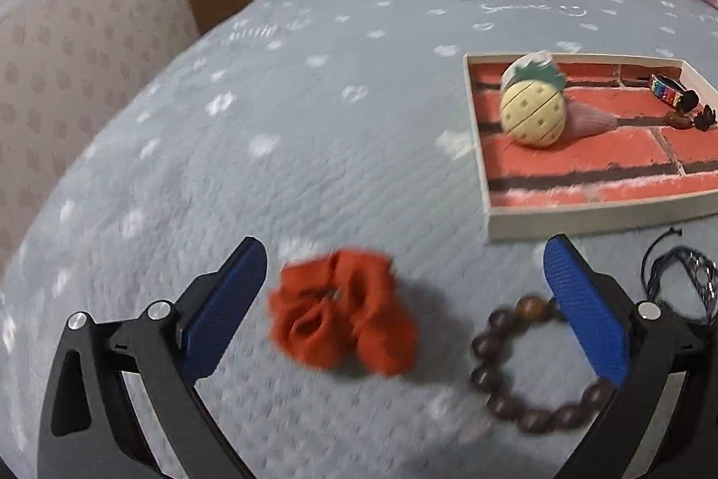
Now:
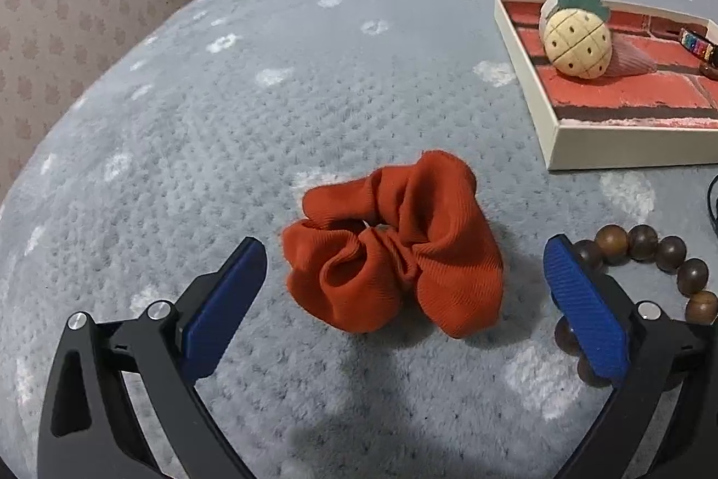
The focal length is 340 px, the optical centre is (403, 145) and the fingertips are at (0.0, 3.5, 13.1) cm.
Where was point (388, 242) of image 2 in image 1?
[339, 309]
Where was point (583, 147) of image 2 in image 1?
[516, 226]
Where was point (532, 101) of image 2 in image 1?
[480, 177]
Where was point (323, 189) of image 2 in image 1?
[295, 268]
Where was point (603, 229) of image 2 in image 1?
[523, 299]
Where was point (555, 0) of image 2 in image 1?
[512, 71]
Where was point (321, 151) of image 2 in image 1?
[301, 222]
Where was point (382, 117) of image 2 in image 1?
[352, 192]
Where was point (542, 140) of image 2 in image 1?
[483, 216]
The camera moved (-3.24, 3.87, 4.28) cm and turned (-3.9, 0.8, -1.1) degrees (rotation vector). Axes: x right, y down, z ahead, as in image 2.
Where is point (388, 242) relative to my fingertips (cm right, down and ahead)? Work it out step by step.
Same point in image 1: (339, 309)
Lens distortion: too large to triangulate
Estimated depth ≈ 12.6 cm
Right of the camera = (x - centre x) · depth / focal length = (388 - 403) · 12.6 / 340 = -0.6 cm
Down from the camera = (y - centre y) · depth / focal length = (242 - 145) · 12.6 / 340 = 3.6 cm
Offset = (right, down, depth) - fingertips = (-0.6, 3.6, 12.6) - (0.0, 3.5, 13.1) = (-0.6, 0.1, -0.5) cm
Would the fingertips close on that exact spot? yes
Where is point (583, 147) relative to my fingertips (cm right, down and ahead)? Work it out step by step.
Same point in image 1: (516, 226)
Lens distortion: too large to triangulate
Estimated depth ≈ 17.5 cm
Right of the camera ≈ 10.3 cm
Down from the camera ≈ 0.1 cm
Offset = (right, down, depth) - fingertips = (10.3, 0.1, 17.5) - (0.0, 3.5, 13.1) = (10.3, -3.4, 4.4) cm
Would the fingertips close on that exact spot? no
